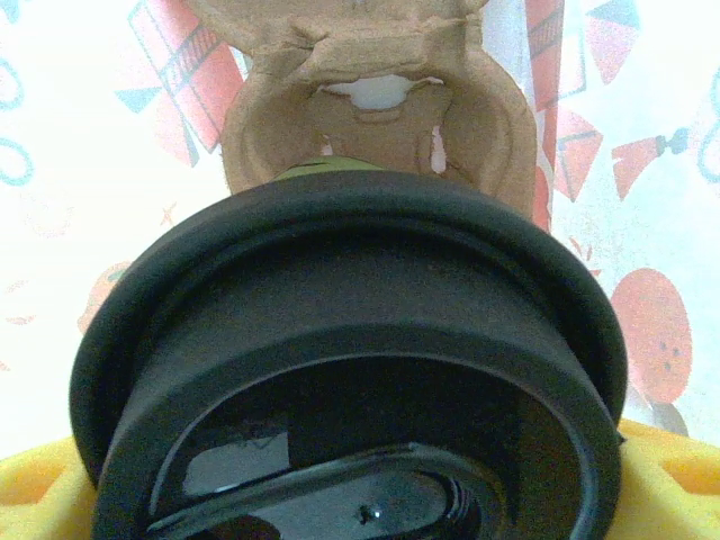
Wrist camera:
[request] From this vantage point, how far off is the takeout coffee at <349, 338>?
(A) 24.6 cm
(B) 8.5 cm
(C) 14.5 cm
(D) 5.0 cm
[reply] D
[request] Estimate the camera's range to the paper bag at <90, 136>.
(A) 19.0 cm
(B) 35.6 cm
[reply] A
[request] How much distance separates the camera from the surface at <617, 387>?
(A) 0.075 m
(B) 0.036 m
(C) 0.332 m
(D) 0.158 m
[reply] A
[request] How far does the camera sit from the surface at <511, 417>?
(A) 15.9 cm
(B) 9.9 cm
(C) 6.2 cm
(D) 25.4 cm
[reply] C
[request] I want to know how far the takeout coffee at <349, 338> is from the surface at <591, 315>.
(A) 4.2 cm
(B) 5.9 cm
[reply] A
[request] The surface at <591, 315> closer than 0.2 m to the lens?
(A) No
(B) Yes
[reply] B
